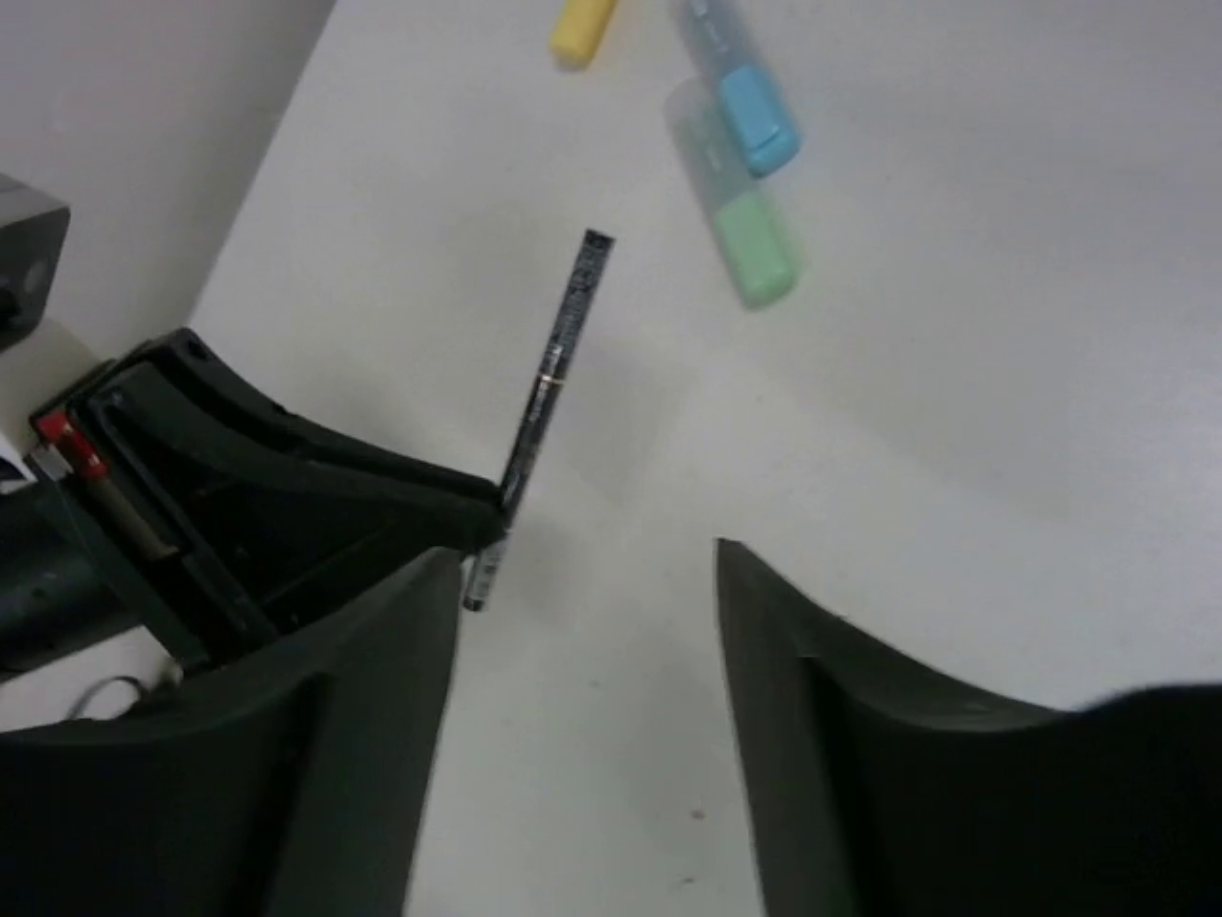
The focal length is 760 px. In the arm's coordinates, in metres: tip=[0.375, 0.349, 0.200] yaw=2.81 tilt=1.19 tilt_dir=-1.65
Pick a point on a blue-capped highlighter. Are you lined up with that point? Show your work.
Blue-capped highlighter: at (718, 42)
Where the gripper would land, going straight down: (840, 603)
Error right in the image ≈ -0.030 m
Error up in the image ≈ 0.259 m
Image right, in the arm's axes = (cos(yaw), sin(yaw)) = (cos(2.81), sin(2.81)) = (-0.946, 0.326)
Image up, in the arm's axes = (-sin(yaw), cos(yaw)) = (-0.326, -0.946)
Move = error right × image right + error up × image up = -0.030 × (-0.946, 0.326) + 0.259 × (-0.326, -0.946) = (-0.056, -0.255) m
New position = tip + move = (0.375, 0.349) + (-0.056, -0.255) = (0.319, 0.094) m
Distance to move = √((-0.056)² + (-0.255)²) = 0.261 m
Lined up (within 0.02 m)? 0.261 ≥ 0.02, so no
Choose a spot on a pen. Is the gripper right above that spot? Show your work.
Pen: at (596, 247)
Where the gripper would land, going straight down: (840, 603)
Error right in the image ≈ -0.029 m
Error up in the image ≈ 0.101 m
Image right, in the arm's axes = (cos(yaw), sin(yaw)) = (cos(2.81), sin(2.81)) = (-0.946, 0.326)
Image up, in the arm's axes = (-sin(yaw), cos(yaw)) = (-0.326, -0.946)
Move = error right × image right + error up × image up = -0.029 × (-0.946, 0.326) + 0.101 × (-0.326, -0.946) = (-0.005, -0.105) m
New position = tip + move = (0.375, 0.349) + (-0.005, -0.105) = (0.370, 0.244) m
Distance to move = √((-0.005)² + (-0.105)²) = 0.105 m
Lined up (within 0.02 m)? 0.105 ≥ 0.02, so no
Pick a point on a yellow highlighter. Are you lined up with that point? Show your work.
Yellow highlighter: at (569, 56)
Where the gripper would land, going straight down: (840, 603)
Error right in the image ≈ -0.110 m
Error up in the image ≈ 0.285 m
Image right, in the arm's axes = (cos(yaw), sin(yaw)) = (cos(2.81), sin(2.81)) = (-0.946, 0.326)
Image up, in the arm's axes = (-sin(yaw), cos(yaw)) = (-0.326, -0.946)
Move = error right × image right + error up × image up = -0.110 × (-0.946, 0.326) + 0.285 × (-0.326, -0.946) = (0.011, -0.305) m
New position = tip + move = (0.375, 0.349) + (0.011, -0.305) = (0.386, 0.044) m
Distance to move = √(0.011² + (-0.305)²) = 0.305 m
Lined up (within 0.02 m)? 0.305 ≥ 0.02, so no
